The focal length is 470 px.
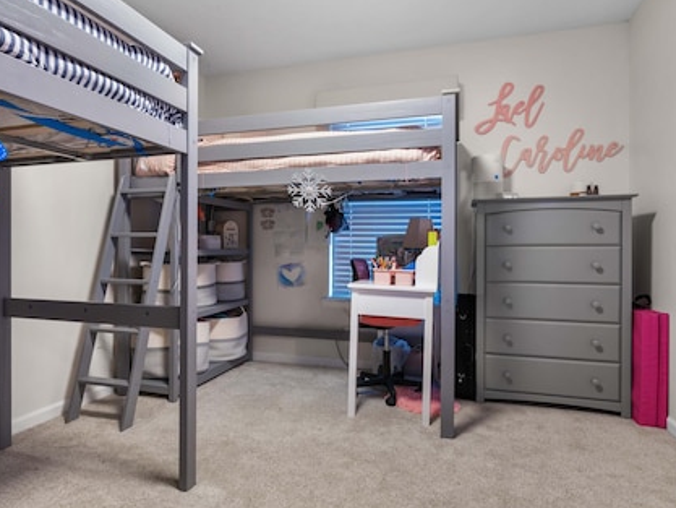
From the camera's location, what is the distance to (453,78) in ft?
11.3

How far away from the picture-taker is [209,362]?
3.44 metres

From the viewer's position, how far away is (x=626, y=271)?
2.72 metres

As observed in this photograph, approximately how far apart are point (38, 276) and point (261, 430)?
1446mm

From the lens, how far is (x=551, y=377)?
285 cm

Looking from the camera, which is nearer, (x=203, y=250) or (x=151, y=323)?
(x=151, y=323)

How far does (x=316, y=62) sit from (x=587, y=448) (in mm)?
3184

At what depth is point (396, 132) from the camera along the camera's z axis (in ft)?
8.01

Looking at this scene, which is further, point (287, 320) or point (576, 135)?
point (287, 320)

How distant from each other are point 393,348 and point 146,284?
1766 millimetres

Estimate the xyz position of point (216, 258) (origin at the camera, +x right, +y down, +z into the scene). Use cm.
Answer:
(-100, 4, 381)

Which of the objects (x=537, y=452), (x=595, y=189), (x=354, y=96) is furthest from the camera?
(x=354, y=96)

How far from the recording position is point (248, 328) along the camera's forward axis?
393 centimetres

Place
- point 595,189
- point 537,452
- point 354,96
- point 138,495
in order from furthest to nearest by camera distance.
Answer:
point 354,96 → point 595,189 → point 537,452 → point 138,495

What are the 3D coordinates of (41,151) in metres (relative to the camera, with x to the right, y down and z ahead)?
(-1.30, -0.45, 1.99)

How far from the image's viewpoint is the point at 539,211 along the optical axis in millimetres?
2856

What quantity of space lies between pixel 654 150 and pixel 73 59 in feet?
9.79

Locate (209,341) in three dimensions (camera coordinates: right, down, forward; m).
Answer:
(-0.94, 0.64, 3.42)

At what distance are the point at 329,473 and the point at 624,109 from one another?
117 inches

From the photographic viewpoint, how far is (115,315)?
74.0 inches

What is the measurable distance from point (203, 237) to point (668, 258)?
9.28ft

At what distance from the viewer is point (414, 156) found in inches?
97.7
